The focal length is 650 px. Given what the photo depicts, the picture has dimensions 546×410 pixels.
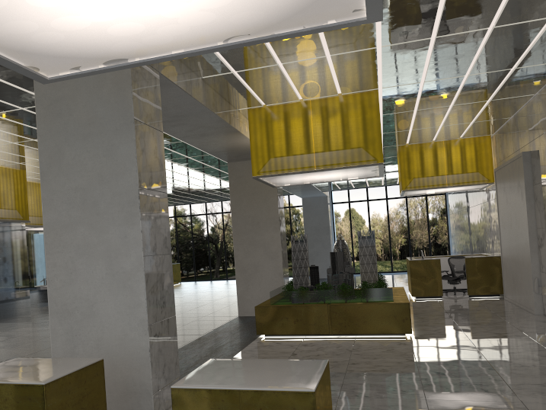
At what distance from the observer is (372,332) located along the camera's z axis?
1683cm

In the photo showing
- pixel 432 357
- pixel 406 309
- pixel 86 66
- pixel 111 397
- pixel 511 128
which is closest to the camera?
pixel 86 66

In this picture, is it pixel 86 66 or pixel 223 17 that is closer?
pixel 223 17

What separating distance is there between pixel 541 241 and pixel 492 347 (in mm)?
6037

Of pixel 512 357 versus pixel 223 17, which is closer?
pixel 223 17

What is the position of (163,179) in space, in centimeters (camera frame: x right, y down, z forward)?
(-173, -42, 1048)

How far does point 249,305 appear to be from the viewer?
2290 cm

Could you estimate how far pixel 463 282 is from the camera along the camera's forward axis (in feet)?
98.1

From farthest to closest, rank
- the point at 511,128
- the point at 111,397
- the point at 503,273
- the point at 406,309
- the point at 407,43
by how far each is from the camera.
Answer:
the point at 503,273
the point at 511,128
the point at 406,309
the point at 407,43
the point at 111,397

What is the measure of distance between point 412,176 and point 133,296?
767 inches

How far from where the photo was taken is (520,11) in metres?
12.1

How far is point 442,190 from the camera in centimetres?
2910

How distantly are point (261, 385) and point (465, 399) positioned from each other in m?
5.35

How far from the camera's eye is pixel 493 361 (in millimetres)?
13388

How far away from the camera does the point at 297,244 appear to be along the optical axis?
1957cm

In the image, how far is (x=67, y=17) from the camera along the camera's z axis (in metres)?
4.58

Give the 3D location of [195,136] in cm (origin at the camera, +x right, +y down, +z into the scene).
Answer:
(-199, -181, 1715)

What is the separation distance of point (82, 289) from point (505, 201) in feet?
59.0

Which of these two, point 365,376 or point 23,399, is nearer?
point 23,399

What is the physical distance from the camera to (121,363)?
9.21m

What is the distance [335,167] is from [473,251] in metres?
20.2

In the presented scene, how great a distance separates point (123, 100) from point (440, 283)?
19.7m

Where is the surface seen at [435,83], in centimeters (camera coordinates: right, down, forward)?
(360, -278, 1680)
